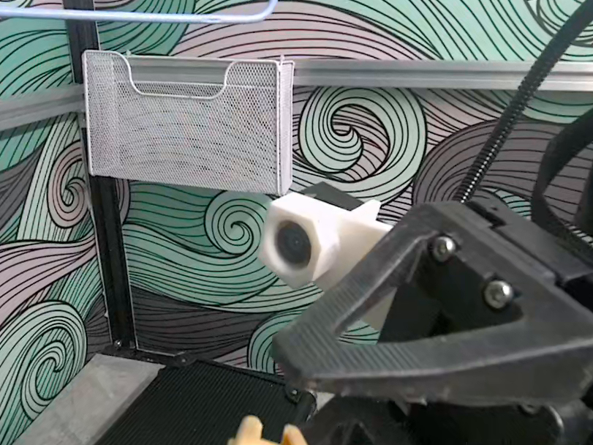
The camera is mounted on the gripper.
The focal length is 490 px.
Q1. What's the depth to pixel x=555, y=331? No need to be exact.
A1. 12cm

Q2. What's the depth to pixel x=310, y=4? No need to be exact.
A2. 61cm

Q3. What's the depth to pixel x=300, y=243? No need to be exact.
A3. 23cm

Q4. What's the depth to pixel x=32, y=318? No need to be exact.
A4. 65cm

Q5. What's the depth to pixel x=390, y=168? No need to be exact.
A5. 66cm

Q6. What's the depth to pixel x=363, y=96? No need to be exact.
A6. 64cm

